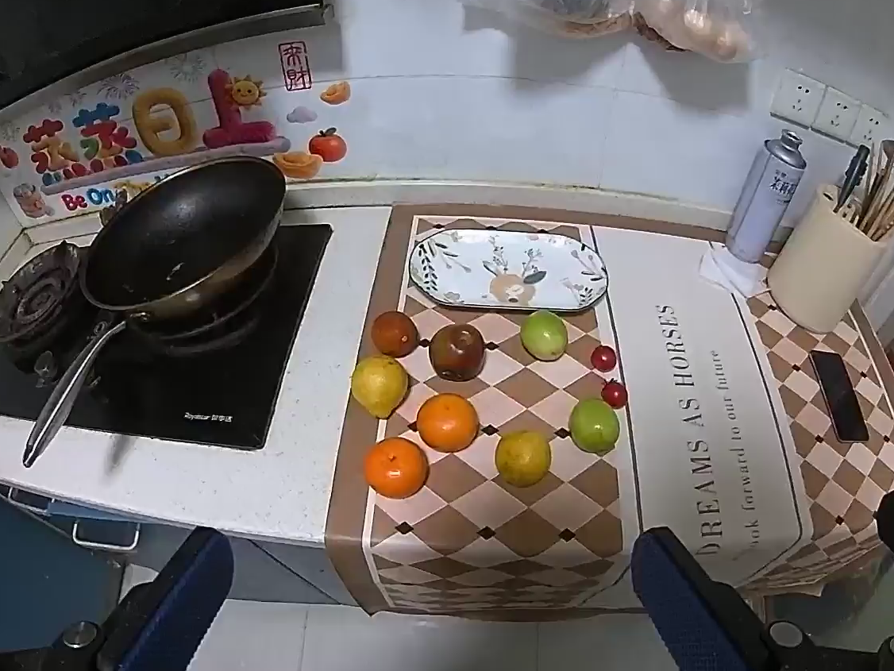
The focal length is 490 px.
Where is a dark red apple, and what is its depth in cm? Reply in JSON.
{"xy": [456, 351], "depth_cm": 54.4}
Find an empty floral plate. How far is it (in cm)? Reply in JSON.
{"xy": [508, 270], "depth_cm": 67.5}
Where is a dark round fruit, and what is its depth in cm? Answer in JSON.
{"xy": [395, 333], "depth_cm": 57.1}
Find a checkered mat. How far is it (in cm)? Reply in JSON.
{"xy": [491, 532], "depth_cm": 47.7}
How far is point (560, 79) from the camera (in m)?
0.58
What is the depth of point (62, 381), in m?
0.40
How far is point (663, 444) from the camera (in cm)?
52.1
